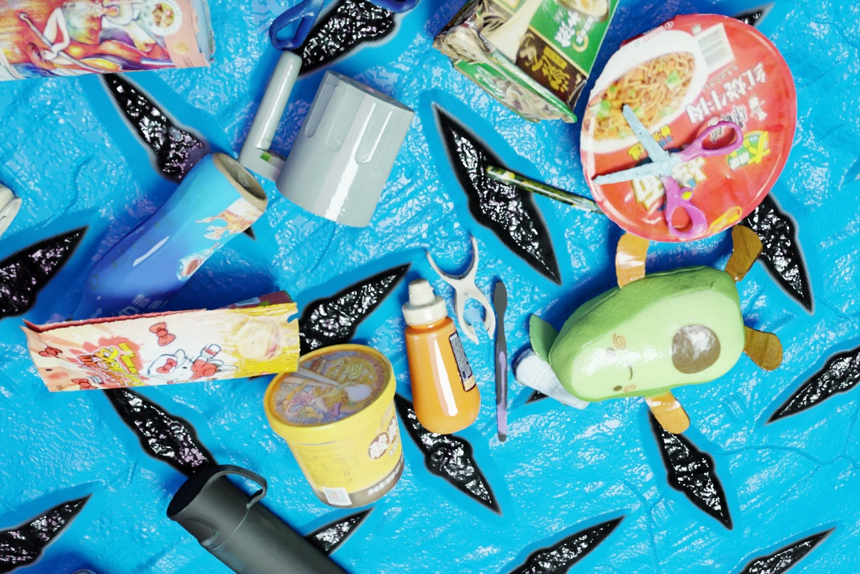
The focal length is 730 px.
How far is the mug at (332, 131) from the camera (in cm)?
59.8
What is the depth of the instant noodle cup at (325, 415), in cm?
68.3
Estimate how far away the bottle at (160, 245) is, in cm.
61.8
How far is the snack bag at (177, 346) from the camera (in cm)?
62.4
